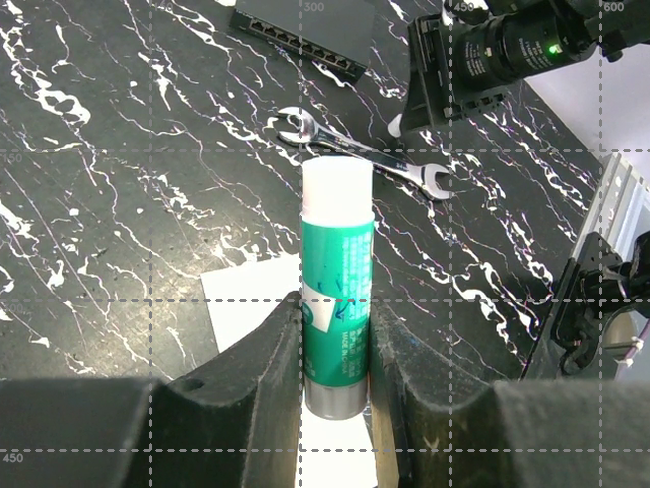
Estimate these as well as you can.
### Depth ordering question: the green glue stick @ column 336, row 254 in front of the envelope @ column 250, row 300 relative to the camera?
yep

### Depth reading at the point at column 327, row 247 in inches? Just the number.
4.3

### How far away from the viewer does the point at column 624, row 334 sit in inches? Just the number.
22.5

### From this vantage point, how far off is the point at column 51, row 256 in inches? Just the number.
13.5

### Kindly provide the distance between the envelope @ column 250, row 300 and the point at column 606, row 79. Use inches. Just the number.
24.7

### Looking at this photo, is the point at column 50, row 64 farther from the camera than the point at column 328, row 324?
yep

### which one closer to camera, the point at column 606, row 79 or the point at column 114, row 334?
point at column 114, row 334

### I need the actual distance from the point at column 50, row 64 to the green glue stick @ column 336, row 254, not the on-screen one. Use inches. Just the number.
15.8

